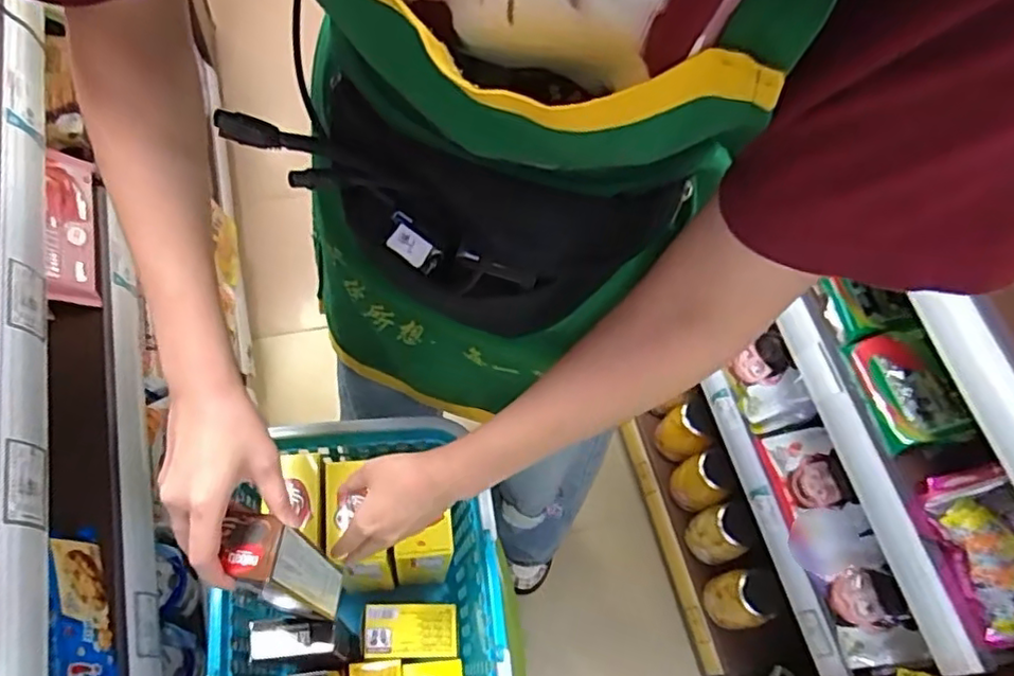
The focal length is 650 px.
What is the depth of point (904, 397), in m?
0.745
